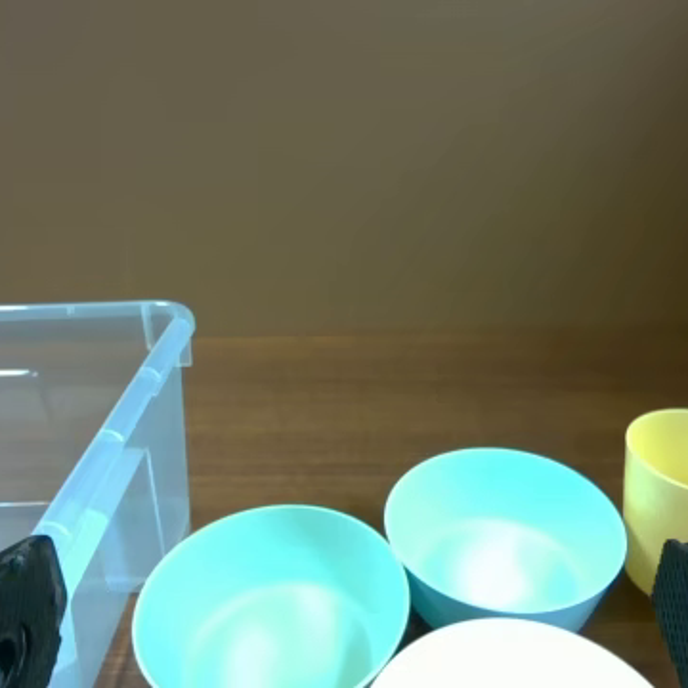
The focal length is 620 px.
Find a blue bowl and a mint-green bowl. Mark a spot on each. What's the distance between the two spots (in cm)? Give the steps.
Blue bowl: pixel (505, 532), depth ≈ 36.6 cm
Mint-green bowl: pixel (272, 608), depth ≈ 31.7 cm
Gap across the image ≈ 13.2 cm
Depth gap = 36.6 - 31.7 = 4.9 cm
Distance = sqrt(gap across the image^2 + depth gap^2) = sqrt(13.2^2 + 4.9^2) = 14.1 cm
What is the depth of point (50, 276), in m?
0.60
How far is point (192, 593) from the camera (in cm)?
29.7
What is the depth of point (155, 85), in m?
0.53
